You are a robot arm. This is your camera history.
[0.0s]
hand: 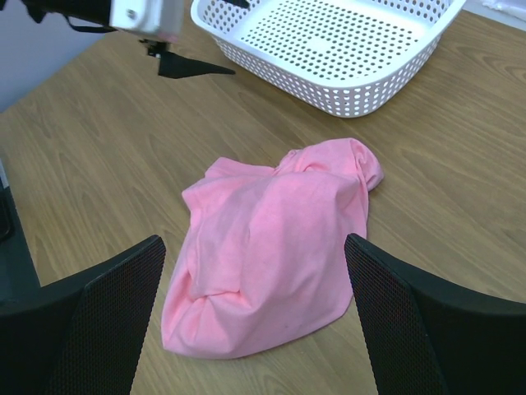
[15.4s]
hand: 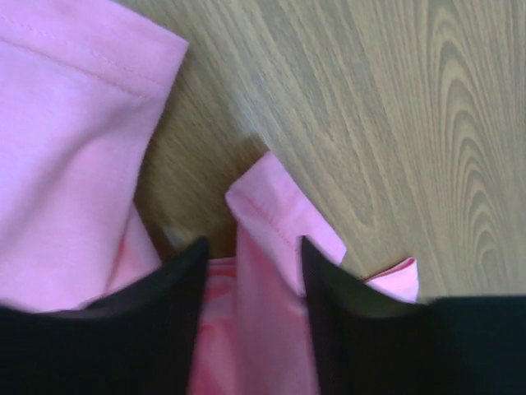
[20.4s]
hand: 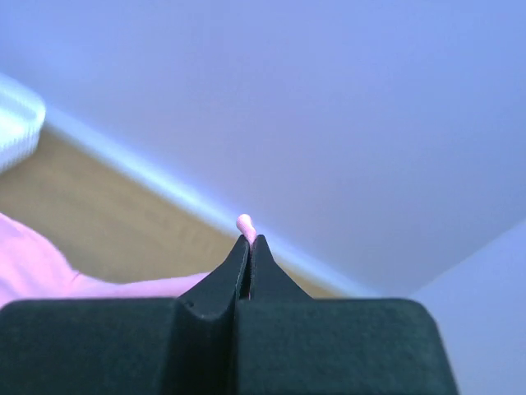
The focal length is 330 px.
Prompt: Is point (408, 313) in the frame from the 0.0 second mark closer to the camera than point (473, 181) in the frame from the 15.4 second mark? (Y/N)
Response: Y

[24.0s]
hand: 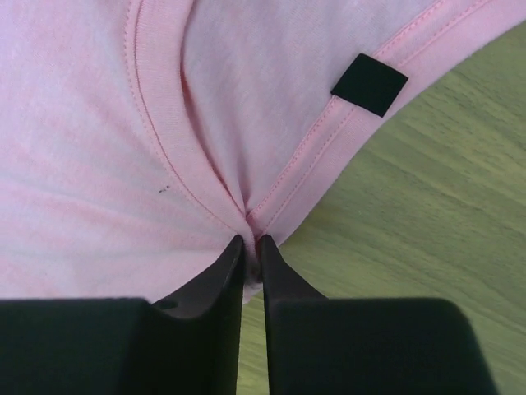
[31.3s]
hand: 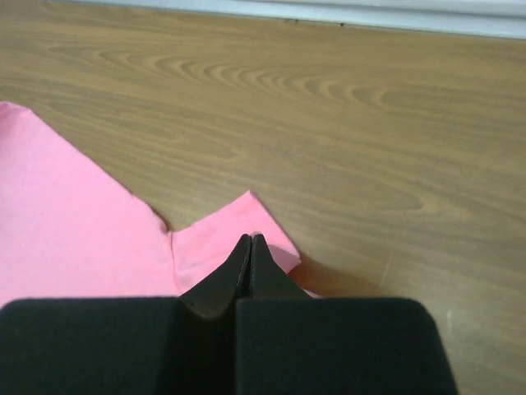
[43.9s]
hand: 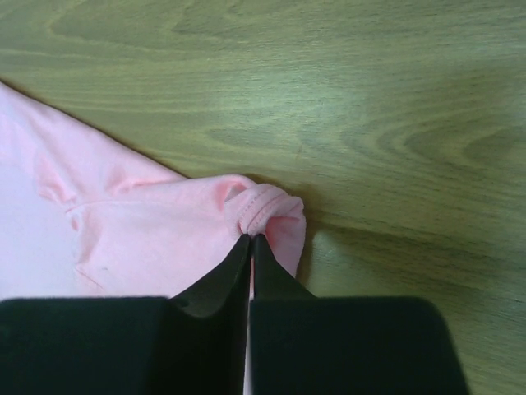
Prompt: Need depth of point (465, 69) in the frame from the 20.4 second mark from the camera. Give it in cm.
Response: 43.4 centimetres

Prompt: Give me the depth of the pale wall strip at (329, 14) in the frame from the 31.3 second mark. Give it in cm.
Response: 29.7 centimetres

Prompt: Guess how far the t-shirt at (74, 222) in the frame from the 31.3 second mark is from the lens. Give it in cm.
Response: 32.6 centimetres

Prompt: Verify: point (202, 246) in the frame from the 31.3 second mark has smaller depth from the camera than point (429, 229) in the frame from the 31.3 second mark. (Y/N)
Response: N

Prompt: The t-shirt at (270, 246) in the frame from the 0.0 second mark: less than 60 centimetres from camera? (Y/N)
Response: Y

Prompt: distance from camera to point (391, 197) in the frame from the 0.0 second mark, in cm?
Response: 36.1 centimetres

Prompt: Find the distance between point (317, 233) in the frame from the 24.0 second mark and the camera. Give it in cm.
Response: 15.1 centimetres

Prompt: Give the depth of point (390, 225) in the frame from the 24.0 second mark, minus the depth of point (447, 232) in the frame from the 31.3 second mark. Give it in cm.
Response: -6.5 centimetres

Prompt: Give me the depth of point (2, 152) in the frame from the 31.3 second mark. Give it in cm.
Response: 39.8 centimetres

